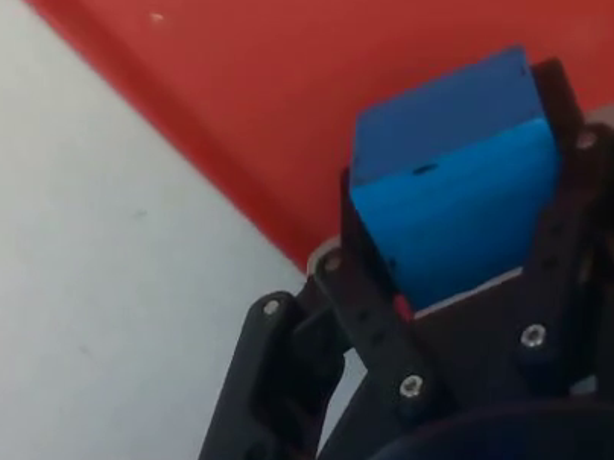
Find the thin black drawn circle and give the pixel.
No thin black drawn circle visible

